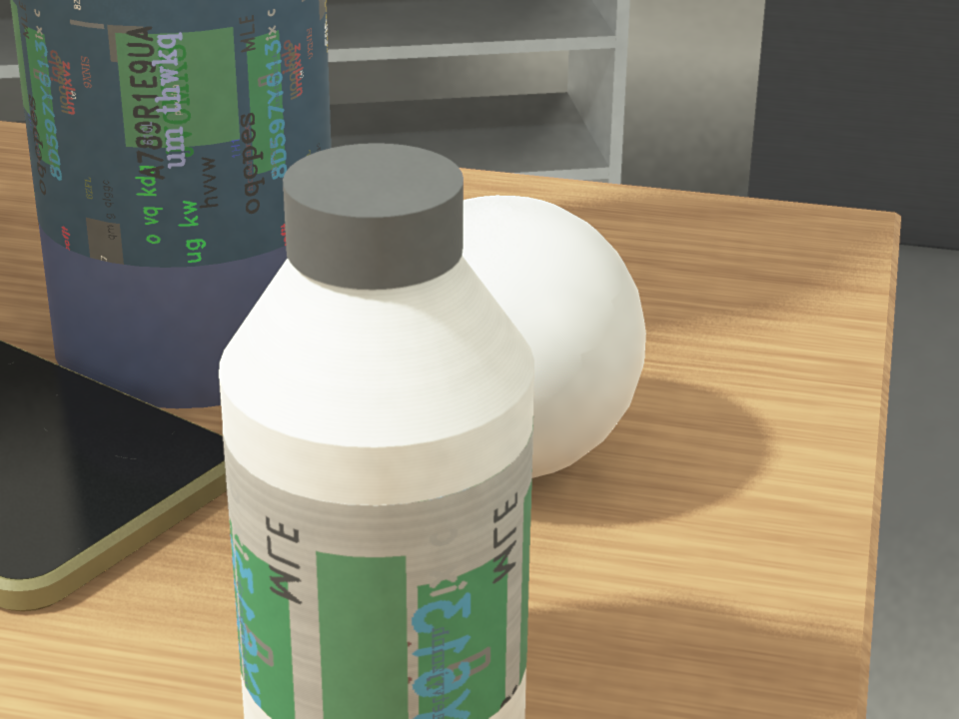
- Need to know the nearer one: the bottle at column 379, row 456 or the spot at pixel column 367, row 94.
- The bottle at column 379, row 456.
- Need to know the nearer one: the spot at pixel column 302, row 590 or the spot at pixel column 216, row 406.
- The spot at pixel column 302, row 590.
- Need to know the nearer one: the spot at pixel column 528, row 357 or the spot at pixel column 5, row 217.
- The spot at pixel column 528, row 357.
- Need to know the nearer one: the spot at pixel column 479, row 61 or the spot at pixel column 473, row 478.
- The spot at pixel column 473, row 478.
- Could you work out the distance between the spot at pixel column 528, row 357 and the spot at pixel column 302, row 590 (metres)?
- 0.056 metres.
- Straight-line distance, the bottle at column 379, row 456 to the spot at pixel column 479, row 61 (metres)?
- 2.202 metres.
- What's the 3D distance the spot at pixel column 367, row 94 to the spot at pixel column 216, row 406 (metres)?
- 1.925 metres.
